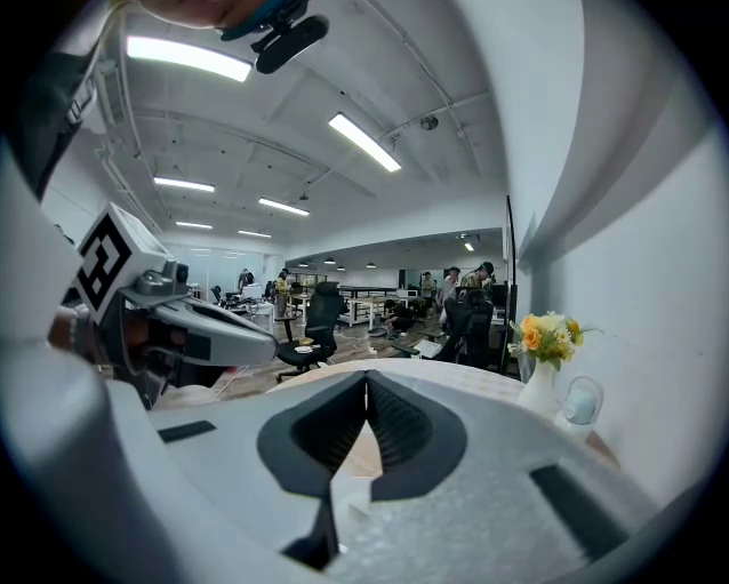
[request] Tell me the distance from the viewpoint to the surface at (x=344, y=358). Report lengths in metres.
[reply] From the lens, the surface at (x=344, y=358) is about 2.596 m away.
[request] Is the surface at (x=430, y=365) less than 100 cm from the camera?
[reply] yes
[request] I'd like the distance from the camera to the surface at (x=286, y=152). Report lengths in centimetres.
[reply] The depth of the surface at (x=286, y=152) is 221.3 cm.
